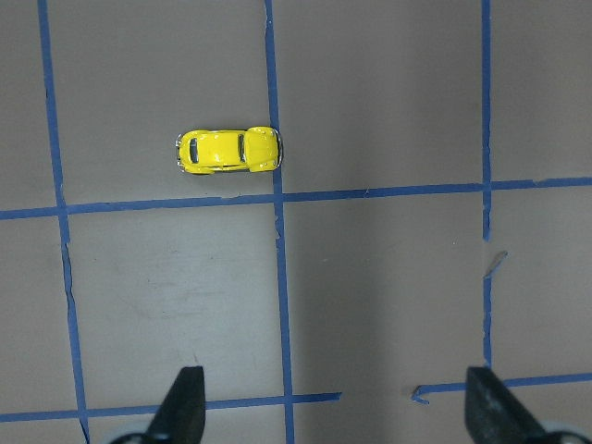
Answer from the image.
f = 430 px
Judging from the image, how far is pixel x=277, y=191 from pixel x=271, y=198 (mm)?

distance from pixel x=277, y=191 to pixel x=271, y=198 is roughly 10 mm

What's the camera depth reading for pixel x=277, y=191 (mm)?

The z-distance from the camera to pixel x=277, y=191 is 484 mm.

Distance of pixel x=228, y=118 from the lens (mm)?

The distance between the lens and pixel x=228, y=118 is 474 mm.

